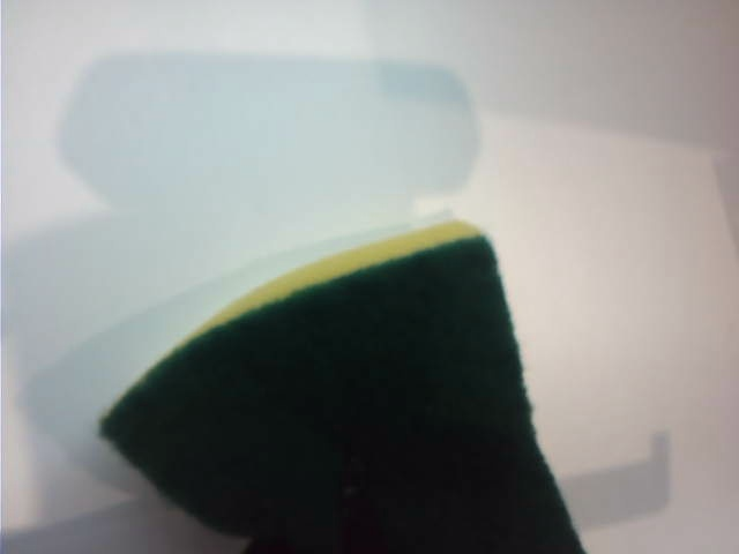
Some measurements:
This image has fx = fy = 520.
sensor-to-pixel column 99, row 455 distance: 9.6 cm.
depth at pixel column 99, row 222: 9.7 cm.
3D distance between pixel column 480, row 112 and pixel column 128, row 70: 7.4 cm.
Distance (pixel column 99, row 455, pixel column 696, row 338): 14.4 cm.
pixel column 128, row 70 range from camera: 9.9 cm.
